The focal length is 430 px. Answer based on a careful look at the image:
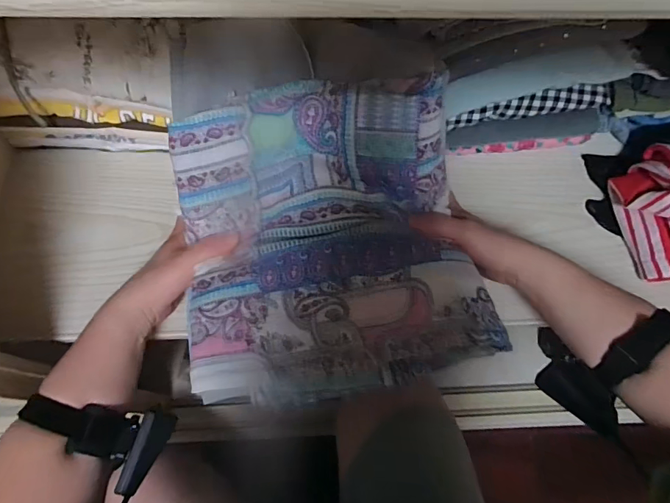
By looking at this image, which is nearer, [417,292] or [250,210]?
[417,292]

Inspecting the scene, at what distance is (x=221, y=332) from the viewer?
1.112ft

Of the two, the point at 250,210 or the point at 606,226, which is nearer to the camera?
the point at 250,210

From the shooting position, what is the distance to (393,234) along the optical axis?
0.367m

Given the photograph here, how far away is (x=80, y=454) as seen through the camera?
33.9 centimetres

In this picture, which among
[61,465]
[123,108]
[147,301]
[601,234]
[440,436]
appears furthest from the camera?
[440,436]

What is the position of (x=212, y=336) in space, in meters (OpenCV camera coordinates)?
(-0.096, 0.066, 0.339)

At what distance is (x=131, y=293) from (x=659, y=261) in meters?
0.559

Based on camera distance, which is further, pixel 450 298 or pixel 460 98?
pixel 460 98

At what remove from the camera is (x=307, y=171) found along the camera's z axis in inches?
15.19

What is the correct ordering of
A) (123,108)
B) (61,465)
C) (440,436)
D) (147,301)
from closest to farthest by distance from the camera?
1. (61,465)
2. (147,301)
3. (123,108)
4. (440,436)

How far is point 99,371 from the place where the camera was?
0.362m

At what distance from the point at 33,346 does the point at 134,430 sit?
0.248m

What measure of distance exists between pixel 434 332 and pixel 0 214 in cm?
50.5

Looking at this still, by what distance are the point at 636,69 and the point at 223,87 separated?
472 mm

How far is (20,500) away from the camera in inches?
12.41

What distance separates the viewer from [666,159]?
1.628 feet

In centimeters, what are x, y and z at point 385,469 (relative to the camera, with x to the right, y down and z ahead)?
(8.0, 34.3, 68.6)

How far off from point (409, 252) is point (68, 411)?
0.986 ft

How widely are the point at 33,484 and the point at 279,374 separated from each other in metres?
0.197

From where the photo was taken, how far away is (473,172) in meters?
0.554

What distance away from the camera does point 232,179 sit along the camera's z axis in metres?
0.381

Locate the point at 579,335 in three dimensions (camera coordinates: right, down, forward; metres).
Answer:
(0.216, 0.074, 0.385)
